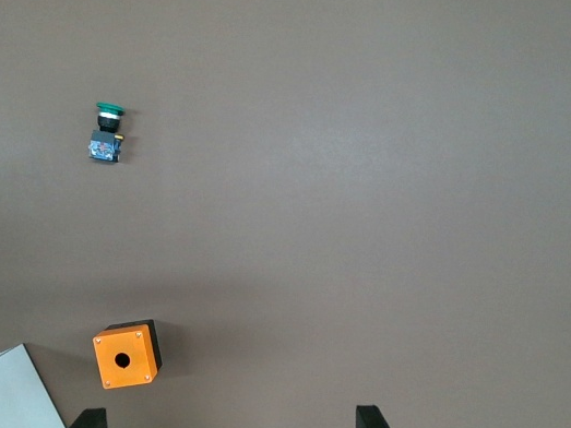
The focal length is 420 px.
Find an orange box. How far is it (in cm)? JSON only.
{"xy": [128, 352], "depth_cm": 59.8}
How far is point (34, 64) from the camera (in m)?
0.609
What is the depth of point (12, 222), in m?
0.641
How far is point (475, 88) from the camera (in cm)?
60.0
